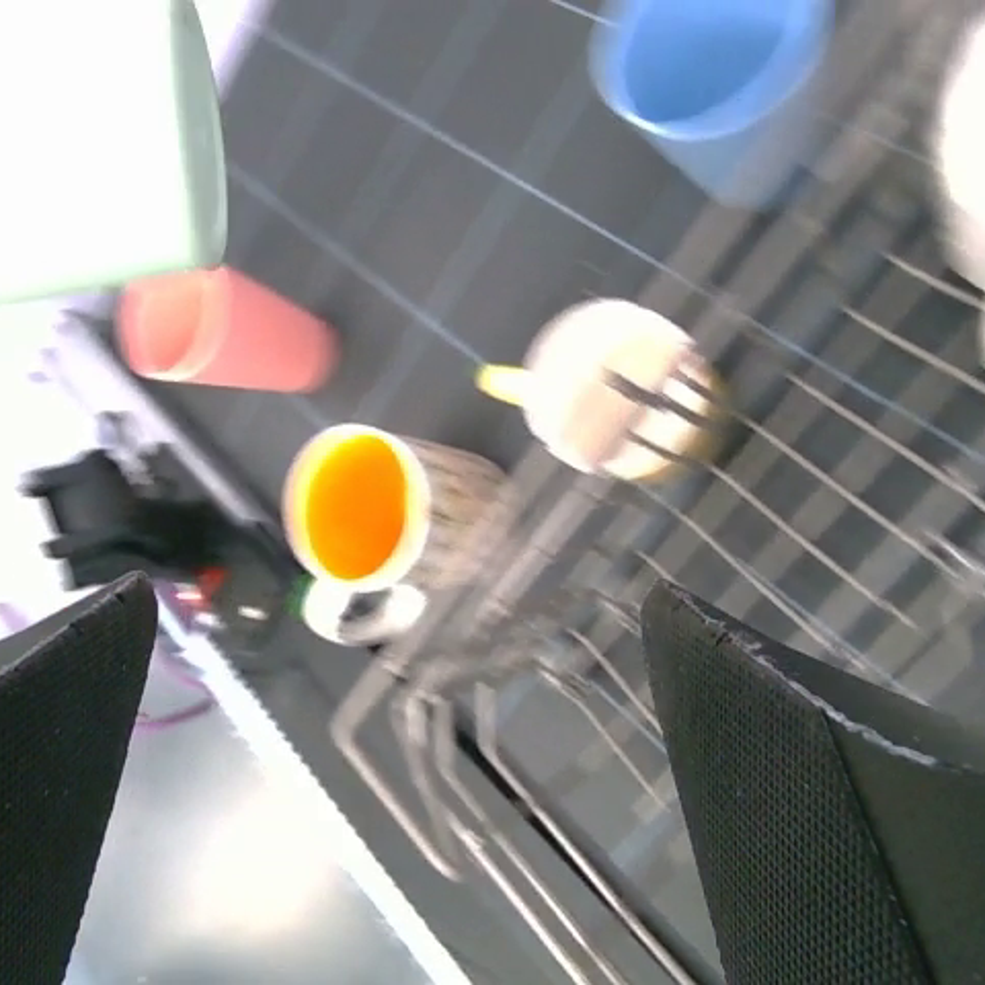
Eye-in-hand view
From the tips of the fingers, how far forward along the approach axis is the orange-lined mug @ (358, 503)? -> 22 cm forward.
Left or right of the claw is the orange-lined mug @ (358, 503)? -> My answer: left.
